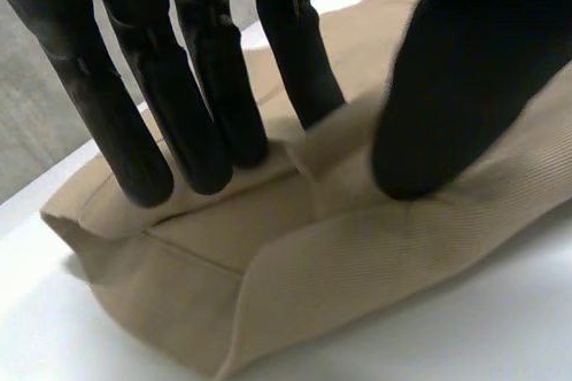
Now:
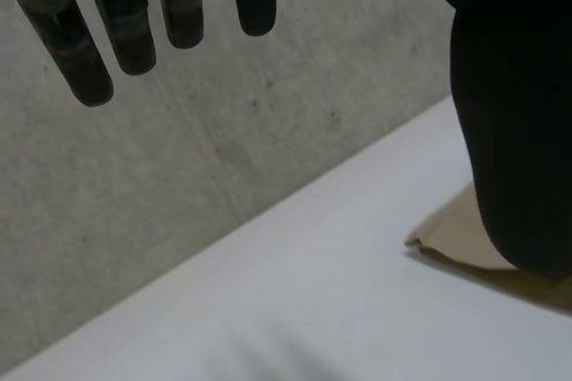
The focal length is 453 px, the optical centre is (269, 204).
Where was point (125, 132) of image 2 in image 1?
out of view
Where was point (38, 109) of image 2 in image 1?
out of view
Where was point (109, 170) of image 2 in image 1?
out of view
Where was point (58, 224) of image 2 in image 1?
out of view
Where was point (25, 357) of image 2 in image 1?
out of view
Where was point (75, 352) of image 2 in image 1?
out of view
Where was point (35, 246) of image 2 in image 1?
out of view
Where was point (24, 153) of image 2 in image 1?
out of view
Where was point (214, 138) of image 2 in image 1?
out of view
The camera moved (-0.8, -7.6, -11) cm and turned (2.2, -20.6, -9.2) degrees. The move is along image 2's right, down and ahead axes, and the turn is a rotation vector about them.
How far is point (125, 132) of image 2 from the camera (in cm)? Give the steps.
Same point in image 1: out of view, so can't triangulate
Depth ≈ 61.9 cm
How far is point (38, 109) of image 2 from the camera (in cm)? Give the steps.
Same point in image 1: out of view, so can't triangulate
Depth ≈ 57.6 cm
